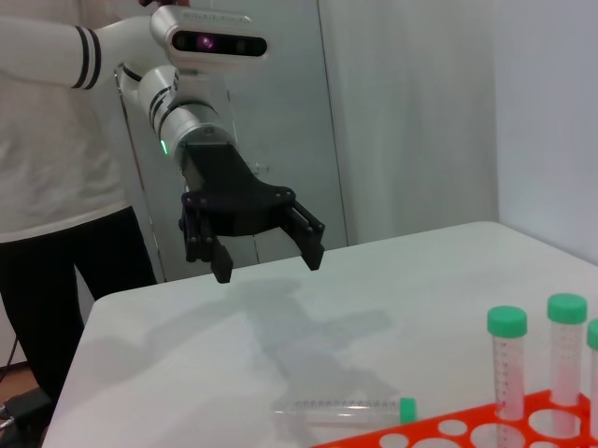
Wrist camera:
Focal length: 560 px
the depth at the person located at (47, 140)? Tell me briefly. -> Looks like 1113 mm.
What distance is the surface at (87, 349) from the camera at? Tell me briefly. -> Somewhere near 613 mm.
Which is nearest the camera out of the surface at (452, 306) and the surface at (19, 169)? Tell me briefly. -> The surface at (452, 306) is closer to the camera.
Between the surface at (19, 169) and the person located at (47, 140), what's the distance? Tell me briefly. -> It comes to 76 mm.
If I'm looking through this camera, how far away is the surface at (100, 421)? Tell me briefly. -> The surface at (100, 421) sits about 482 mm away.
